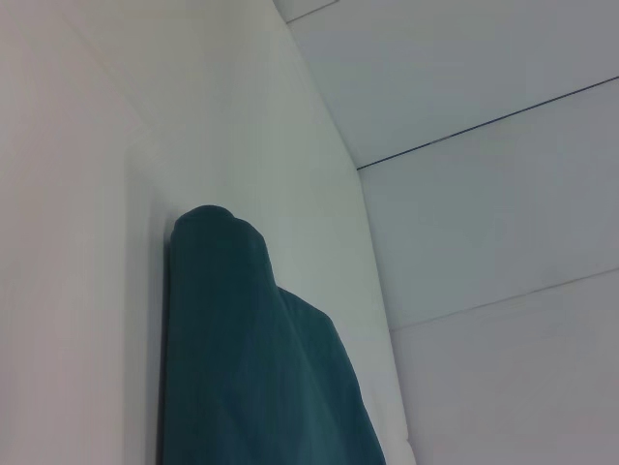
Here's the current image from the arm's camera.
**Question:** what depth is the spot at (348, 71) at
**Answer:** That's 39.4 in.

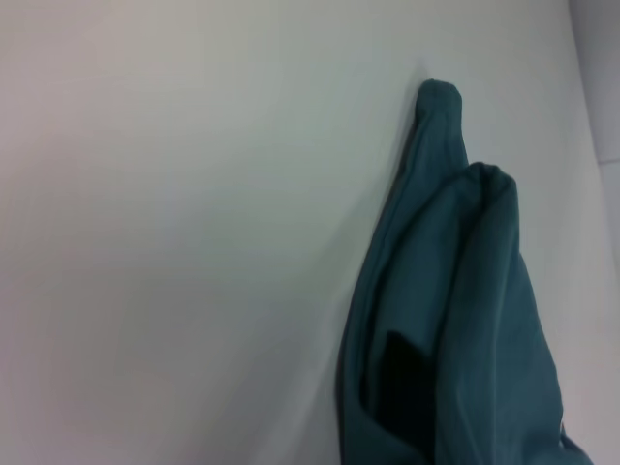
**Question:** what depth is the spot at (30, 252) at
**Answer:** That's 4.1 in.

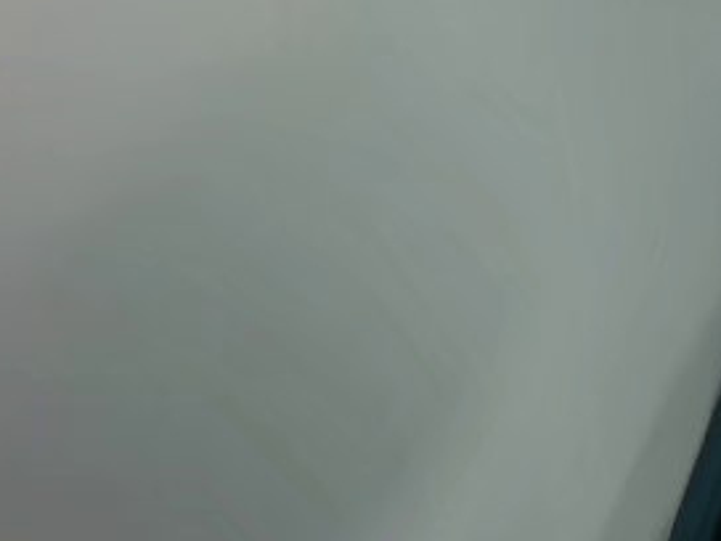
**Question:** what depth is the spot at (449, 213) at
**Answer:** That's 7.3 in.

